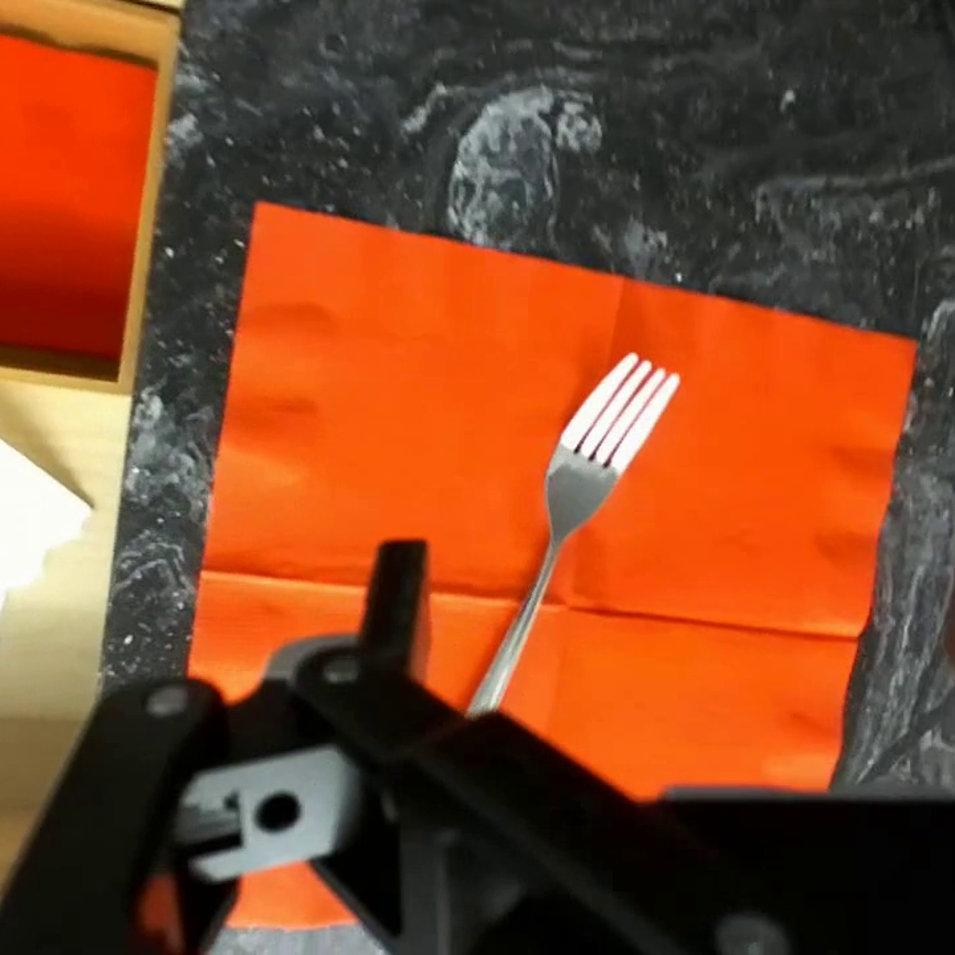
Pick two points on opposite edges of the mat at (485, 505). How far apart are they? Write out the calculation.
Real size ≈ 25.3 cm
Endpoints: (218, 450), (873, 587)
Size in the image = √((873 − 218)² + (587 − 450)²) = 669 px
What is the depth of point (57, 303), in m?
0.429
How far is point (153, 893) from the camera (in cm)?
8.3
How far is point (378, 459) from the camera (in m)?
0.331
